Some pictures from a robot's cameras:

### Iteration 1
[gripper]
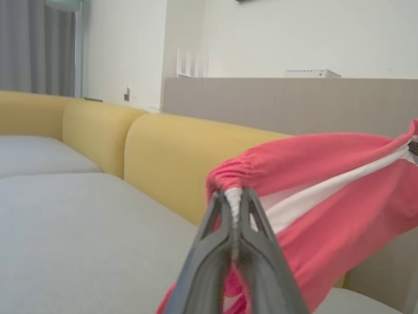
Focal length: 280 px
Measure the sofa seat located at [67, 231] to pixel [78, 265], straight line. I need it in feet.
0.6 feet
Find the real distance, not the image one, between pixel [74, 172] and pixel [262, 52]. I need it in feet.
3.8 feet
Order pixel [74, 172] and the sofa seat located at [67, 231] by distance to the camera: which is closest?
the sofa seat located at [67, 231]

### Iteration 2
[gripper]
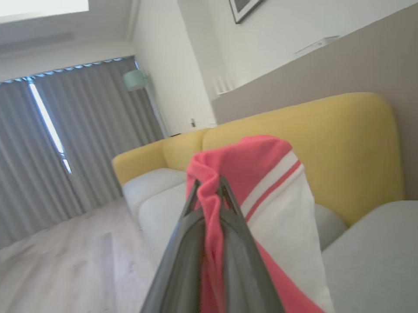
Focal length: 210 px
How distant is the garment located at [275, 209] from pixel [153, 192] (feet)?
5.1 feet
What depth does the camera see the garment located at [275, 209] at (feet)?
0.4 feet
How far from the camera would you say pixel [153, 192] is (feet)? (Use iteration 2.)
5.3 feet
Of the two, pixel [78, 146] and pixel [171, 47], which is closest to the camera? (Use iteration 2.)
pixel [171, 47]
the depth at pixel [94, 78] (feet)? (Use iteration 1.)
9.1 feet
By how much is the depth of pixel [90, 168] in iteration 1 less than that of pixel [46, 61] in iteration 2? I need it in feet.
4.8 feet
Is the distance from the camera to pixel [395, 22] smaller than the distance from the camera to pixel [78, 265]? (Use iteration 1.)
no
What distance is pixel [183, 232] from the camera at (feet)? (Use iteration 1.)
2.9 feet
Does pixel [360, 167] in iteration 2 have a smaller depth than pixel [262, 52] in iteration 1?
yes
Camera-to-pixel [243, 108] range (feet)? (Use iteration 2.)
5.1 feet
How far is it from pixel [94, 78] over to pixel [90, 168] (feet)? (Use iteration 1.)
5.0 feet
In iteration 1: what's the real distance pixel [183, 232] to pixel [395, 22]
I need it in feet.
3.6 feet
